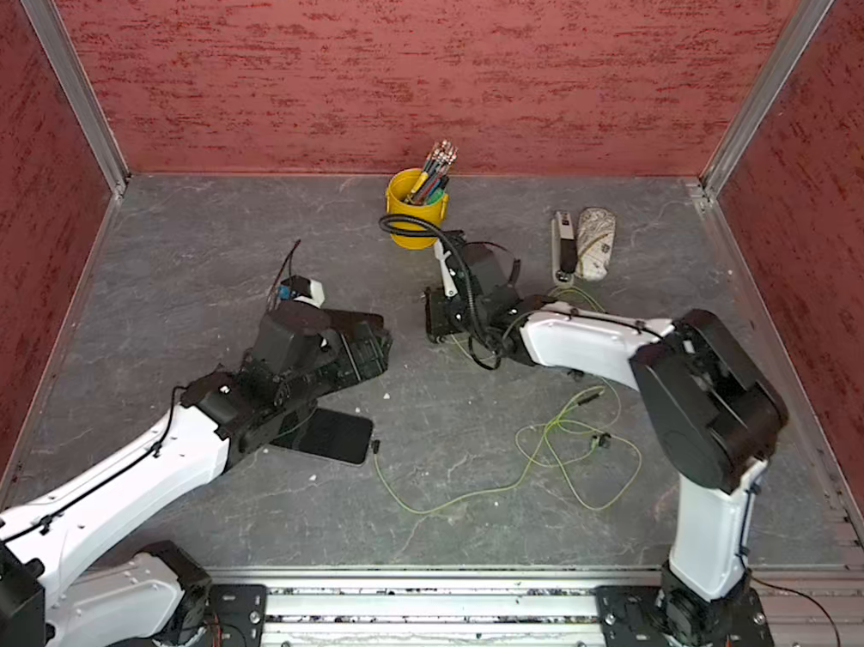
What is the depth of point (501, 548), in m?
0.81
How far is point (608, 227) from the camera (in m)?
1.12
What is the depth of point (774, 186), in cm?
109.6
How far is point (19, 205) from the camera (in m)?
0.94
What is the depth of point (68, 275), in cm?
109.9
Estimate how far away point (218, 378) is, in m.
0.61
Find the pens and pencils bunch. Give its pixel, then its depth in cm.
(430, 185), 104.9 cm
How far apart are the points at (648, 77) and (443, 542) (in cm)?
83.1
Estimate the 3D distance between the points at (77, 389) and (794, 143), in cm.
122.5
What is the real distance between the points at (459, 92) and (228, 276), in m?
0.52
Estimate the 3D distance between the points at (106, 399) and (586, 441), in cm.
71.9
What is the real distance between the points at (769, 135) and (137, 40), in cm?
110.7
